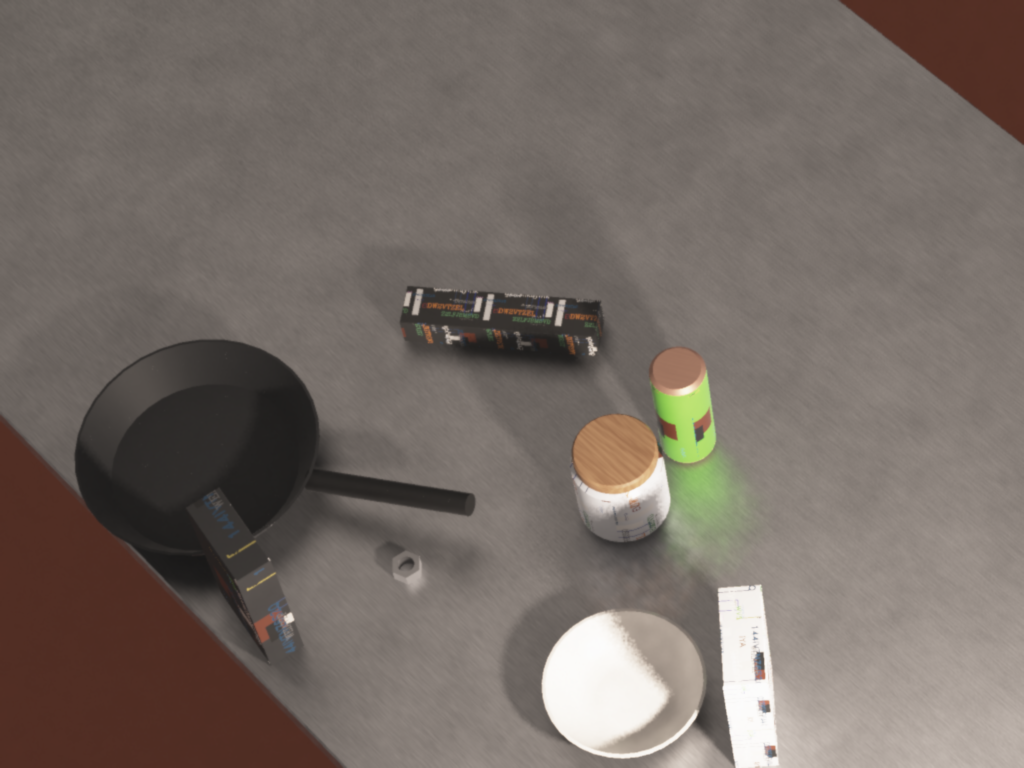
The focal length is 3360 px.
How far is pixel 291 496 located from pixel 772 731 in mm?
544

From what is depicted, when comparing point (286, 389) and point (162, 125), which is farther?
point (162, 125)

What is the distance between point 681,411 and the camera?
10.225 feet

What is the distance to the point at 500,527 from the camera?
3.193 metres

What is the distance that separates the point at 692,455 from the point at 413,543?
278 mm

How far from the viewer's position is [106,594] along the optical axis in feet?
13.376

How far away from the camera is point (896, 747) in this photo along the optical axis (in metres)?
3.026

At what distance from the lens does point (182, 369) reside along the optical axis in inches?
130.02

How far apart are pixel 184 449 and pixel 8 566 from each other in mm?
903

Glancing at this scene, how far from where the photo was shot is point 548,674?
306.8cm

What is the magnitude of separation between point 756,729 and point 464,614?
331mm

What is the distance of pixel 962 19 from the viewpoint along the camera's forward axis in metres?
4.361

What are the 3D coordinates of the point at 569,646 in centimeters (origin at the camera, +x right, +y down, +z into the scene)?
(5.3, 24.1, 308.8)

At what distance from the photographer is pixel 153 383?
330.1cm

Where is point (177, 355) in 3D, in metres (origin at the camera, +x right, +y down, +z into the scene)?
(-0.328, -0.028, 3.295)

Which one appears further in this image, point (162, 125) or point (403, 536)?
point (162, 125)

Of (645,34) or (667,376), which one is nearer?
(667,376)
